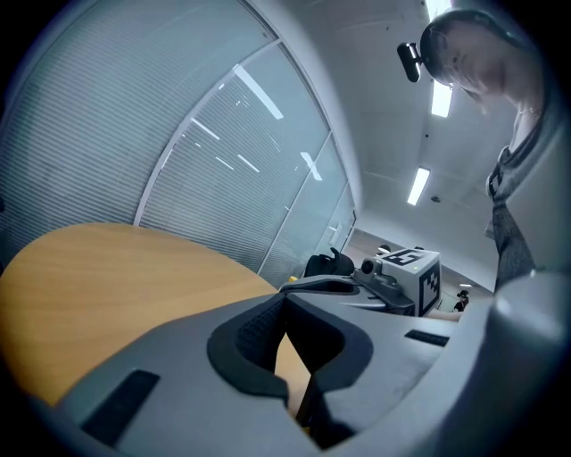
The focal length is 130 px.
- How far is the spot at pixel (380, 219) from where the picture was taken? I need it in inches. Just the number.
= 138.0
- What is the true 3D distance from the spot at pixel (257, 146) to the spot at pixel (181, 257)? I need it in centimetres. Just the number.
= 85.3
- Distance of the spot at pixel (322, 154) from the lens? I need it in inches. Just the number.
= 56.9
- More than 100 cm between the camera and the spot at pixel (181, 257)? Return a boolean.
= false
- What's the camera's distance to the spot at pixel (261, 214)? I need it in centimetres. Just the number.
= 114.9
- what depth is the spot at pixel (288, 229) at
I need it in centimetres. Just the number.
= 149.4
